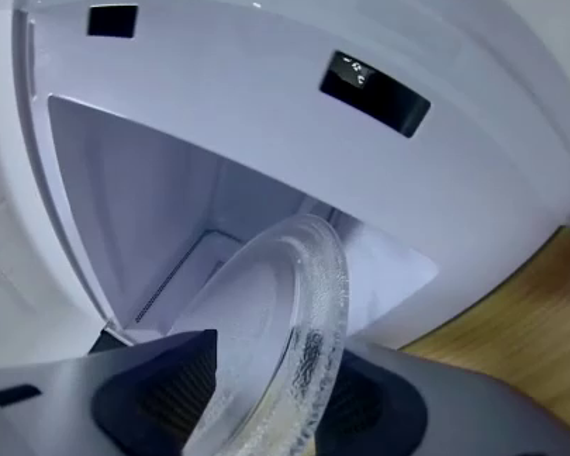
Which is farther out, the point at x=168, y=304 or the point at x=73, y=207?
point at x=168, y=304
I need to know: is the point at x=109, y=310 nearer the camera than the point at x=85, y=220 is? Answer yes or no.
No
Give the depth of the point at x=85, y=231 relative to the camera. Answer in cm.
11.7
farther from camera: the point at x=182, y=261 than the point at x=79, y=210? Answer yes or no.
Yes
How far would I have to move to get from the point at x=182, y=261 to the point at x=85, y=231 in a straight line, in cm?
23.9
how far is the point at x=85, y=220 from the point at x=73, y=207 in real life
Answer in cm.
1.7
